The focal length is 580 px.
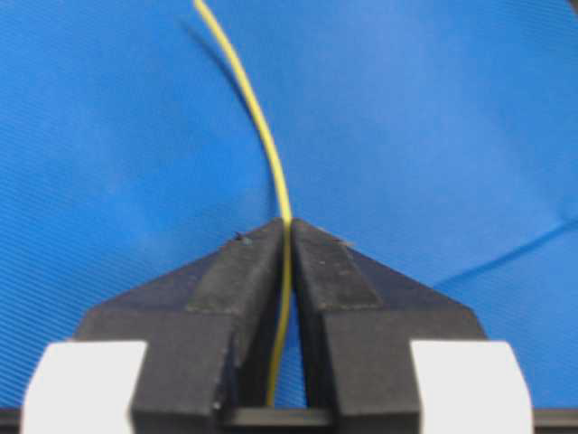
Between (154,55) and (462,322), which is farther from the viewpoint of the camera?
(154,55)

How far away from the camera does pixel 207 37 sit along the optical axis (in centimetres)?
18.8

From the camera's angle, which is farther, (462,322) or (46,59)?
(46,59)

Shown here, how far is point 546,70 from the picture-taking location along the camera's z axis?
0.203m

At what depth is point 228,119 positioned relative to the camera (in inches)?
7.06

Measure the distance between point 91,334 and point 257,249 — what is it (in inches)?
2.12

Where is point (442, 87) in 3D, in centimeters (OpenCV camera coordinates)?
(5.6, -4.3, 19.5)

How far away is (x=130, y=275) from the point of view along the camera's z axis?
0.161 meters

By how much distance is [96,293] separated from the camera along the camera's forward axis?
0.158m

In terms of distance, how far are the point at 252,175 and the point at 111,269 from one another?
4.9 centimetres

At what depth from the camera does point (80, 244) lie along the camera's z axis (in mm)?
162

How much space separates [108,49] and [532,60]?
14.6cm

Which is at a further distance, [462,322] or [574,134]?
[574,134]

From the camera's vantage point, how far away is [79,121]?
17.3 cm

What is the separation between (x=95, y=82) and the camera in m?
0.177

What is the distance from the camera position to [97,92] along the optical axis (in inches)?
6.94

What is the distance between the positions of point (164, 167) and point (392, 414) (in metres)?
0.124

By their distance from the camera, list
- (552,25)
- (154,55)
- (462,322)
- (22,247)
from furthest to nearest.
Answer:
(552,25) > (154,55) > (22,247) > (462,322)

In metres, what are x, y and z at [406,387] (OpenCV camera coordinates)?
(0.015, 0.020, 0.066)

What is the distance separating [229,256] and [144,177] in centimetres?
6.5

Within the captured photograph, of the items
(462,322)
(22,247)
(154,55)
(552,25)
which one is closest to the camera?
(462,322)

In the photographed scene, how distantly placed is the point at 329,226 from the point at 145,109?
6.7cm

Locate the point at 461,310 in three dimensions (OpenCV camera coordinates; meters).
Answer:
(0.024, 0.013, 0.077)
